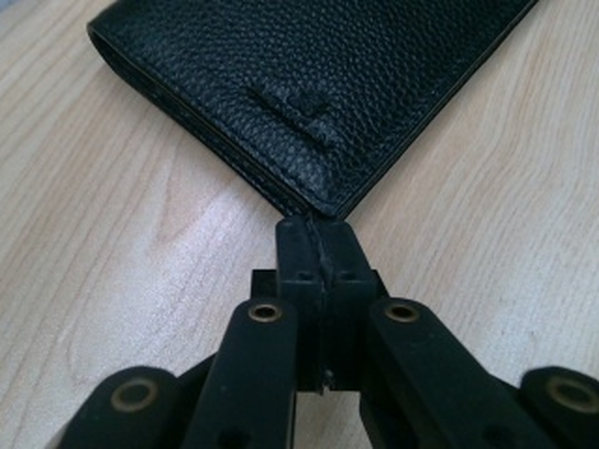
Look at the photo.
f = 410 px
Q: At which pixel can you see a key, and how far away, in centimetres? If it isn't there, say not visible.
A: not visible
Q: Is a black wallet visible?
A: Yes
